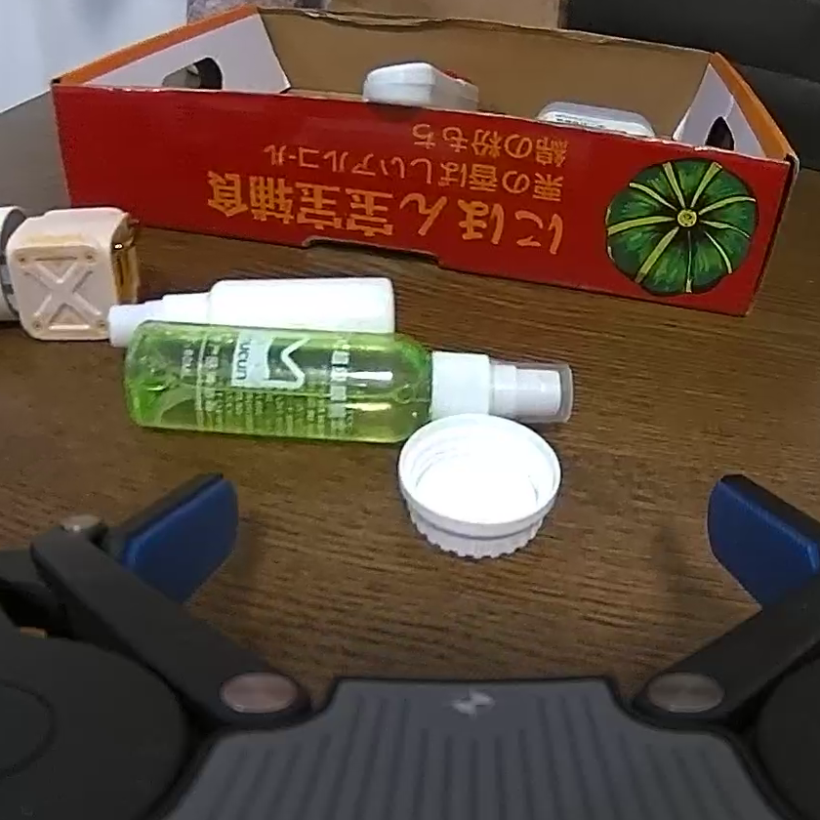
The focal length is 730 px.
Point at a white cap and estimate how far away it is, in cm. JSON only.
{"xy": [475, 478], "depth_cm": 18.3}
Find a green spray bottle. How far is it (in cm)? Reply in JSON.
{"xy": [307, 386], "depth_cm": 19.4}
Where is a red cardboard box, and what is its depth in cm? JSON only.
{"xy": [280, 156], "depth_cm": 28.8}
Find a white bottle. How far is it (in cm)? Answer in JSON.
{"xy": [362, 306], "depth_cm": 22.9}
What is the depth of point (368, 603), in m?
0.17
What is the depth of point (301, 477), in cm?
19.9
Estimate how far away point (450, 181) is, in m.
0.28
